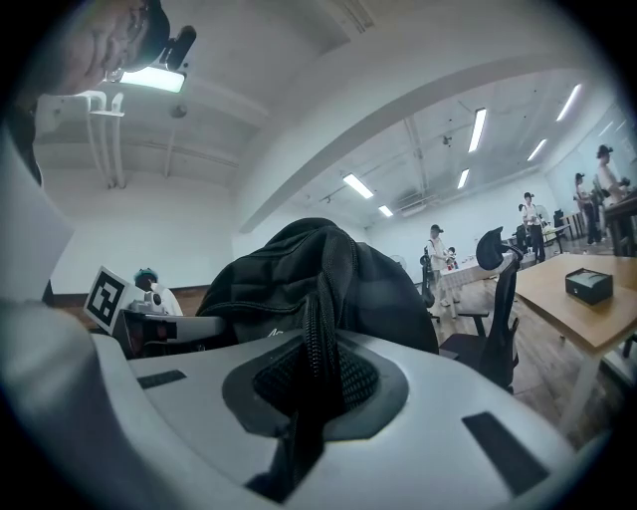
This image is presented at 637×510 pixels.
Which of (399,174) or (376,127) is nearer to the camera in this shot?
(376,127)

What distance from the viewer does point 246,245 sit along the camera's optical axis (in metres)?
2.190

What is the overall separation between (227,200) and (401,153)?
381.3 cm

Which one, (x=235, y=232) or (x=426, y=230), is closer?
(x=235, y=232)

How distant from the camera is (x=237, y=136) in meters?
1.713

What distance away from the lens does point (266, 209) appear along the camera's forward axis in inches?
70.35

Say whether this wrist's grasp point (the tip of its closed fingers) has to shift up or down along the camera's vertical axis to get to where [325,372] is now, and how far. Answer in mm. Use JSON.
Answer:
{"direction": "down", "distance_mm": 31}

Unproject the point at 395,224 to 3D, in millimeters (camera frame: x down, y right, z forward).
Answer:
(-1191, 3289, 6096)

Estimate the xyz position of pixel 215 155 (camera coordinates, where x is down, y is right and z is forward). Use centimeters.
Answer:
(-147.6, -159.9, 181.2)

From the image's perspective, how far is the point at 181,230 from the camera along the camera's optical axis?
5.234ft

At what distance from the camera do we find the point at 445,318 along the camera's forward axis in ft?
6.769

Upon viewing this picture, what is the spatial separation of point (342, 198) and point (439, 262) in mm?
3085

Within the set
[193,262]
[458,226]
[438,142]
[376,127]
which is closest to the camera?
[376,127]

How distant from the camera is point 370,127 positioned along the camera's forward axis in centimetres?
93.9

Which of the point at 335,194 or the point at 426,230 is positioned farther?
the point at 426,230

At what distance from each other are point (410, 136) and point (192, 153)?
3985mm

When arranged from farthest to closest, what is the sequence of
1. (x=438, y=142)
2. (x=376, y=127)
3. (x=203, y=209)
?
(x=438, y=142) → (x=203, y=209) → (x=376, y=127)

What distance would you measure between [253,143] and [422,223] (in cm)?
626.6

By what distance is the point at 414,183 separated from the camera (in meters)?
4.322

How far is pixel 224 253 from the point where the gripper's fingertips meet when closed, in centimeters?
232.8

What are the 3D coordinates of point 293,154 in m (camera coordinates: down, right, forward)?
(-0.947, -0.259, 1.313)

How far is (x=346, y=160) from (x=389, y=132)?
3.437 ft

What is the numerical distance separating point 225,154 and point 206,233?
4.171 ft

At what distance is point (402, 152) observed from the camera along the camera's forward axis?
289.4cm

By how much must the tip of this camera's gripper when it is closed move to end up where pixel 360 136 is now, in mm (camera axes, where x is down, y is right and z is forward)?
(-976, 336, 911)

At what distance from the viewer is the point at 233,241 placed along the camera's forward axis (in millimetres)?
2053

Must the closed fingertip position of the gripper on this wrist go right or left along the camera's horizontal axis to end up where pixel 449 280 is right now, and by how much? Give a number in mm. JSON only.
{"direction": "right", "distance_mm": 2094}
